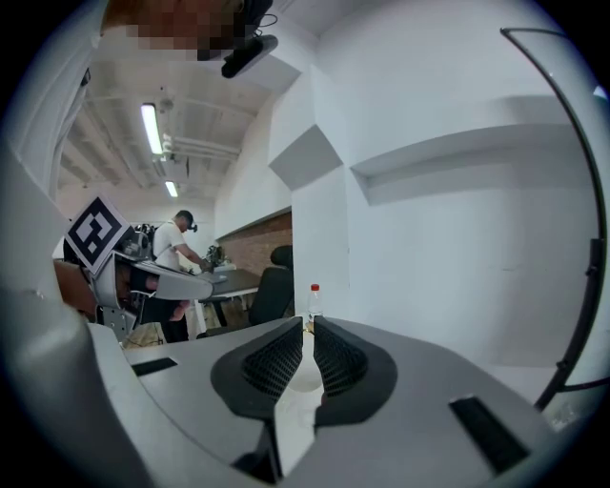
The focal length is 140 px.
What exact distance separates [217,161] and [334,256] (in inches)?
137.20

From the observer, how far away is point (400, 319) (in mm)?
529

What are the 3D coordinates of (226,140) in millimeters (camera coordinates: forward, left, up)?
(2065, 1446, 1858)

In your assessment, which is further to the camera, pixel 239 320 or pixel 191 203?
pixel 191 203

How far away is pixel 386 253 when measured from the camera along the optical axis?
59.5 cm

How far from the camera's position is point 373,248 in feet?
2.109

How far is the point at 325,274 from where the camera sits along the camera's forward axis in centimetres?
63.3

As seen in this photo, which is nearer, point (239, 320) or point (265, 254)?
point (265, 254)

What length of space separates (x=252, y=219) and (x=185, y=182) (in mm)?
3549

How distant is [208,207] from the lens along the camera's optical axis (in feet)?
14.657

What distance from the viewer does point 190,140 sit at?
1.572m

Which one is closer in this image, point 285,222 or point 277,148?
point 277,148

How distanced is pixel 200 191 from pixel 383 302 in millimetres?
5365

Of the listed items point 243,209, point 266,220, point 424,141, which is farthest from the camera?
point 243,209

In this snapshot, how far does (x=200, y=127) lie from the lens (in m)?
1.613

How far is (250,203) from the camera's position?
1.553 metres

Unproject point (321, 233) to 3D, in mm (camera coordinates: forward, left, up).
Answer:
(650, -68, 48)

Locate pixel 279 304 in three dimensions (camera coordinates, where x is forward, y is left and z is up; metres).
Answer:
(0.920, 0.182, -0.411)

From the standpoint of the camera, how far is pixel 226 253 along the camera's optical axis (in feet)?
11.090

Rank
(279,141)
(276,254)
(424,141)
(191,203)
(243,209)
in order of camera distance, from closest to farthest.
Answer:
(424,141) < (279,141) < (276,254) < (243,209) < (191,203)

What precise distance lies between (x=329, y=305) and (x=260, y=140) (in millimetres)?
1775

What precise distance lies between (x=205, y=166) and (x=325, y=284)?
378.7 centimetres

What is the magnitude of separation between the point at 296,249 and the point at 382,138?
26.08 inches
